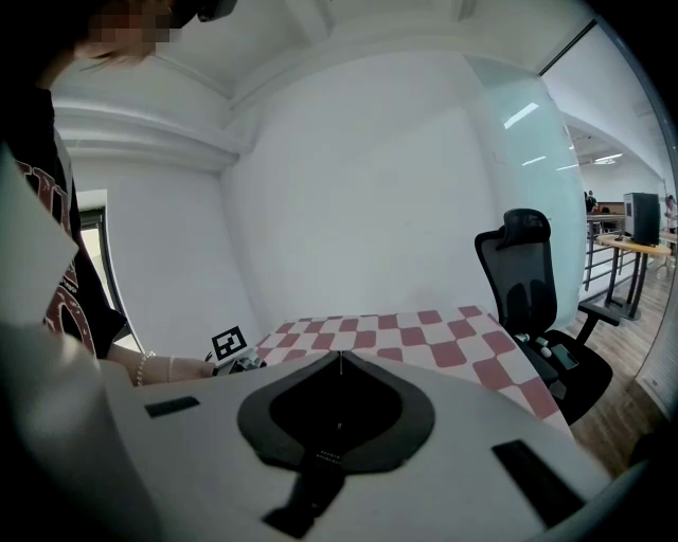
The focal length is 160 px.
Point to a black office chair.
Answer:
(529, 279)

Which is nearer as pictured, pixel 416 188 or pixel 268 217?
pixel 416 188

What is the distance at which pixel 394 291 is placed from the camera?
1099 millimetres

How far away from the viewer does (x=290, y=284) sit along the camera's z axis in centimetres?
133.9

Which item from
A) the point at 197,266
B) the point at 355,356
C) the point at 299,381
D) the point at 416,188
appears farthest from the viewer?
the point at 197,266

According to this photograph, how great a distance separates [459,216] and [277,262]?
4.616 ft

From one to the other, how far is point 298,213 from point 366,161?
60.5 cm

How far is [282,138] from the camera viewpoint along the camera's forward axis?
101.6 cm

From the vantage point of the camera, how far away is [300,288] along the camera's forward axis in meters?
1.323

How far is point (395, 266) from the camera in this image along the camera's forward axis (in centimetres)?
105.0

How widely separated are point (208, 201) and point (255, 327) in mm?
1381

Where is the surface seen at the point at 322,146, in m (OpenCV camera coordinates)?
(-0.137, -0.892, 0.960)

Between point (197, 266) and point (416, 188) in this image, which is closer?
point (416, 188)

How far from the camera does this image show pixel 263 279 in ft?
4.677

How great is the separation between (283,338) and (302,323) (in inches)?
4.28

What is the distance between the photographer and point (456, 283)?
961mm

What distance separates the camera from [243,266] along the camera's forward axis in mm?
1465

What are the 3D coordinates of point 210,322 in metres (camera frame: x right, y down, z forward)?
(-1.123, 0.426, 1.112)
